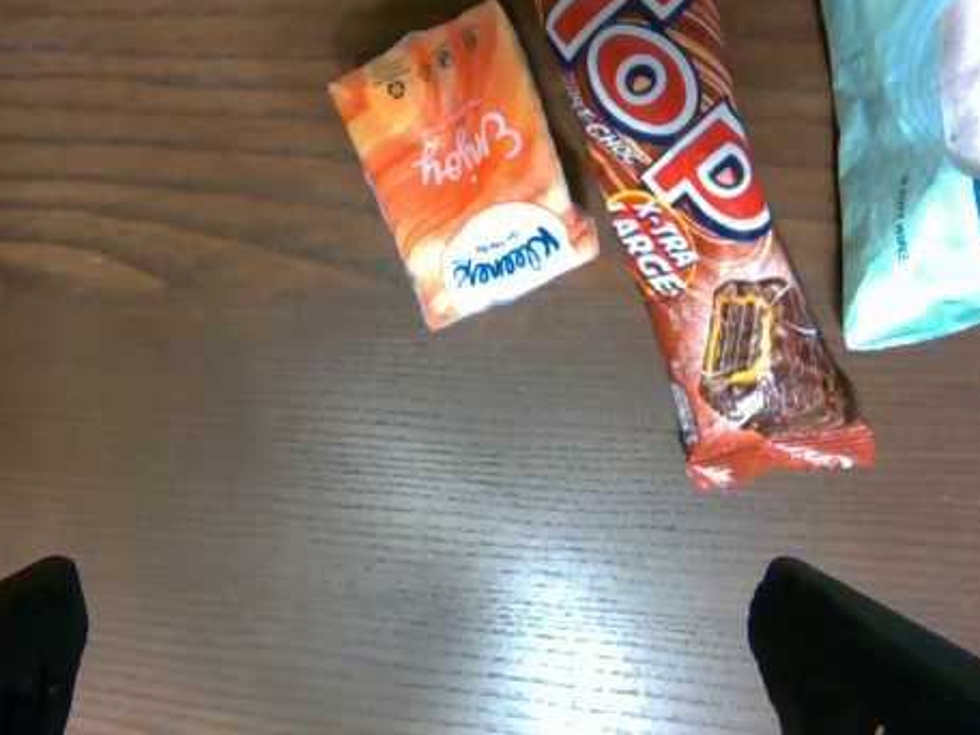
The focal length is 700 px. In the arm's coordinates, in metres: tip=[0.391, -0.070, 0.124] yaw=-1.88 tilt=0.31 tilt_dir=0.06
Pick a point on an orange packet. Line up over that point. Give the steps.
Orange packet: pixel (441, 110)
Where the gripper would land: (461, 387)
Offset right in the image ≈ -0.005 m
Offset up in the image ≈ 0.080 m
Image right, in the arm's axes = (cos(yaw), sin(yaw)) = (cos(-1.88), sin(-1.88)) = (-0.304, -0.953)
Image up, in the arm's axes = (-sin(yaw), cos(yaw)) = (0.953, -0.304)
Move = offset right × image right + offset up × image up = -0.005 × (-0.304, -0.953) + 0.080 × (0.953, -0.304) = (0.078, -0.020) m
Goal = tip + move = (0.391, -0.070) + (0.078, -0.020) = (0.469, -0.090) m
Distance to move = √(0.078² + (-0.020)²) = 0.081 m
Lined up to begin with (within 0.02 m)? 0.081 ≥ 0.02, so no
